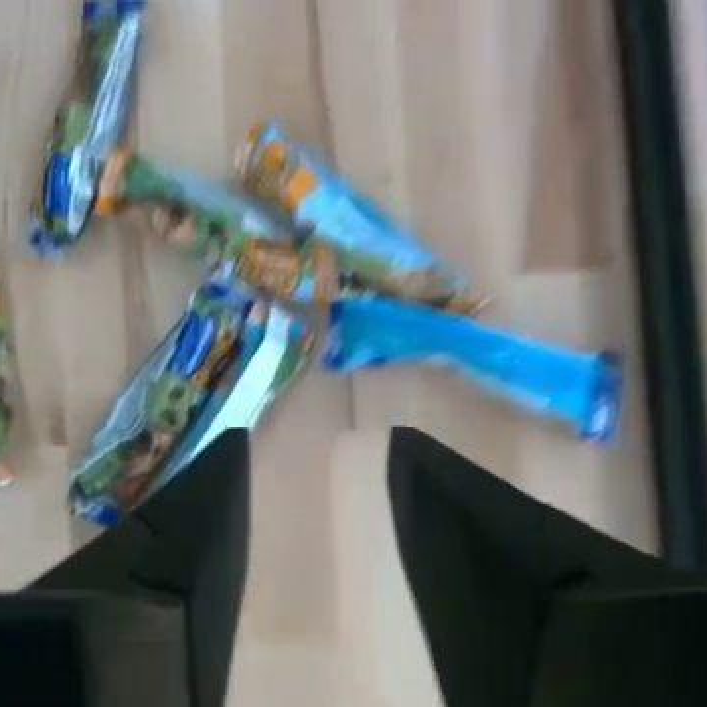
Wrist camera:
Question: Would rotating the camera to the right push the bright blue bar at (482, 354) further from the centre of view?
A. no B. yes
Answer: A

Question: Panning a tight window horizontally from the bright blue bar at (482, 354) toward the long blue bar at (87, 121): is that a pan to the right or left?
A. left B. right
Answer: A

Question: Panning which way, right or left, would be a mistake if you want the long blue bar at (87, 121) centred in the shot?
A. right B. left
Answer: A

